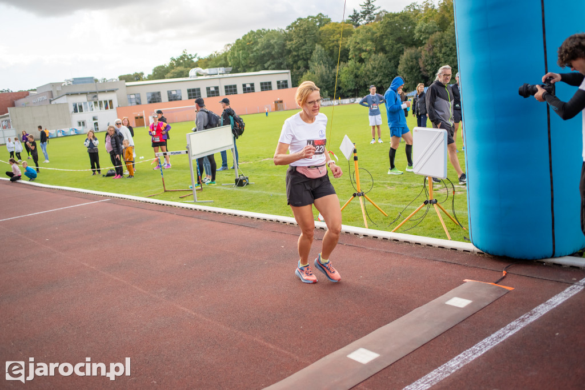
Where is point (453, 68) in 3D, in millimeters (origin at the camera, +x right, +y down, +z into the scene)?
(23702, -18608, 69812)

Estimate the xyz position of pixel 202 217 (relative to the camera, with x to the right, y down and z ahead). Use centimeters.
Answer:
(-171, 44, 902)

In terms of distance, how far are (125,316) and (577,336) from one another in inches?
156

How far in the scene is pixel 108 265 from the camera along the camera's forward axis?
6551 millimetres

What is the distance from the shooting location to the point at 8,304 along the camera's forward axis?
539 centimetres

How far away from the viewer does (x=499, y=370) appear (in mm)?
3119

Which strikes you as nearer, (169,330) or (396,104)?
(169,330)

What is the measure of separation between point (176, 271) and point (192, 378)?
2689 millimetres

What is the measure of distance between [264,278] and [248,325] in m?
1.20

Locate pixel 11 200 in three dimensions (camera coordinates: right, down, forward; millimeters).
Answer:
(-8364, 153, 14109)

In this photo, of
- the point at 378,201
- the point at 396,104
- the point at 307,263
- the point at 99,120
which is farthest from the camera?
the point at 99,120

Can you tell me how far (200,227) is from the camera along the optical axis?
27.2ft

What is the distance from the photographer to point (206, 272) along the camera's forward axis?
19.3 ft

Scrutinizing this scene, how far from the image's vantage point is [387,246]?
606 centimetres

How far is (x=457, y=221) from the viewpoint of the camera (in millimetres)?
6613

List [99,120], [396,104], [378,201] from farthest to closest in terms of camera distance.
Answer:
[99,120]
[396,104]
[378,201]

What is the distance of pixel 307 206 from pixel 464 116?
198 centimetres

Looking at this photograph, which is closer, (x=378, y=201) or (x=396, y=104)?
(x=378, y=201)

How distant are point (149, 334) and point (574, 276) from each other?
13.0ft

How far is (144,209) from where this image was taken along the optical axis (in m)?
10.4

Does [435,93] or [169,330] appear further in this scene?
[435,93]

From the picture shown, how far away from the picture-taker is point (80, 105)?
70.0 m

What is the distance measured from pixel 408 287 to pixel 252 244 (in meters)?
2.82
